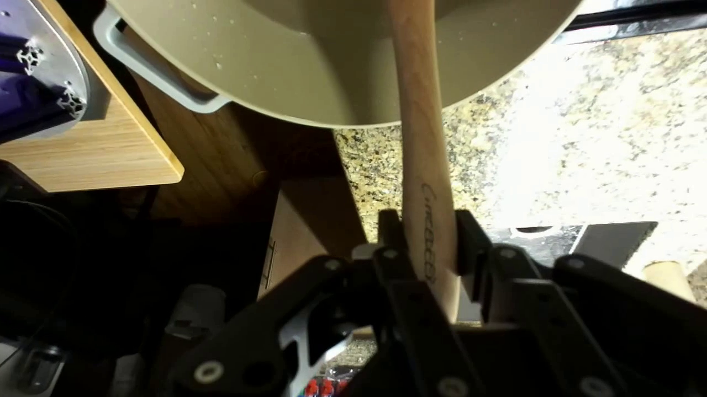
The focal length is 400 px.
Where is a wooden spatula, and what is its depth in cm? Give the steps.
Position in the image: (428, 205)
Endpoints: (402, 162), (447, 158)
Size in the image = sqrt((447 - 402)**2 + (162 - 158)**2) = 45 px
Real size ~ 1.8 cm
Depth = focal length * real size / size in the image = 400 * 1.8 / 45 = 16.0 cm
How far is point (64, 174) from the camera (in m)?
0.596
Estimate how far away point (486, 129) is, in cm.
50.0
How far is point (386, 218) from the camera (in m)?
0.162
